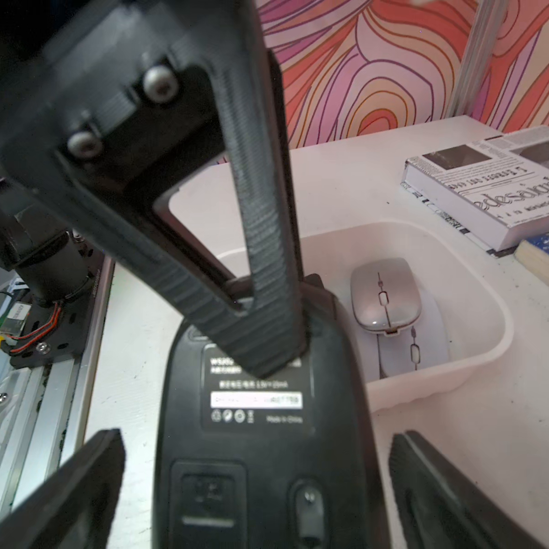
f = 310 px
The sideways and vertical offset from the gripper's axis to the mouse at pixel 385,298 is 106 millimetres to the right and 52 millimetres down.
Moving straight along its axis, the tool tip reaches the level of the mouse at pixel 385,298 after 171 millimetres.
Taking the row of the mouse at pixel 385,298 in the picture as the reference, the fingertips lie below it.
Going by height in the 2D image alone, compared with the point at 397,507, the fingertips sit higher.
